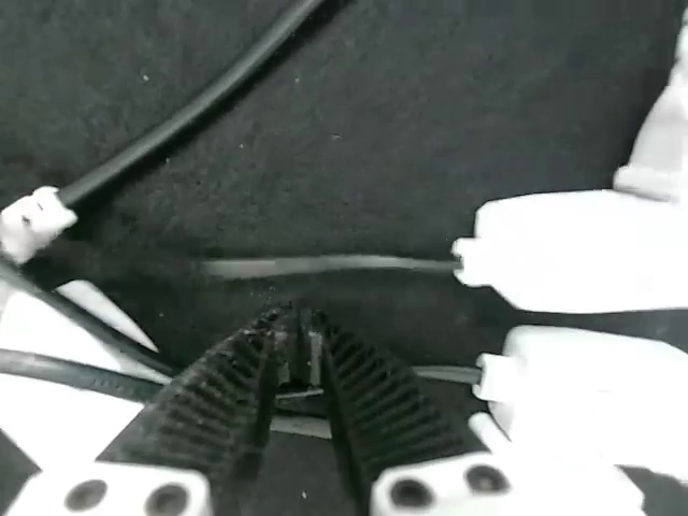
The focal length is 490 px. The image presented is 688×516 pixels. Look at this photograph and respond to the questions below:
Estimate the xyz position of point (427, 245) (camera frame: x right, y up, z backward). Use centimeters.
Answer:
(2.3, 0.1, -12.6)

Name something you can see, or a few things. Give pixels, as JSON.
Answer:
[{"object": "thin black cable", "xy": [65, 371]}]

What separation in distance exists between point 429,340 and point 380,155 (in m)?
0.053

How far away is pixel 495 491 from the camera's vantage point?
75 mm

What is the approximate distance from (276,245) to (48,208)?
0.052m

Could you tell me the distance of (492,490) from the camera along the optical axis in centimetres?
7.6

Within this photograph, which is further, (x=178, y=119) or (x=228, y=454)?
(x=178, y=119)

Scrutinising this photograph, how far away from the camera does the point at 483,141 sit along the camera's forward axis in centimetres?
11.9

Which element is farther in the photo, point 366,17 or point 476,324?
point 476,324

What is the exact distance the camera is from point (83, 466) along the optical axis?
0.077 m

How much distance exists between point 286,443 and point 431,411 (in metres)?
0.062

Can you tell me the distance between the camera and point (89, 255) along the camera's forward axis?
0.119m

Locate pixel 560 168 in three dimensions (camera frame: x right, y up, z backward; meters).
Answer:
(0.056, 0.021, -0.122)

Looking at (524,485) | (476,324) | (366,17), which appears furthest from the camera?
(476,324)

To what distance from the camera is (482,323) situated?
0.441 ft

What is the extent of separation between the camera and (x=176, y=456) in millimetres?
81

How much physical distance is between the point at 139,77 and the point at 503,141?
8.5 centimetres

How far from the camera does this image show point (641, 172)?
0.398ft
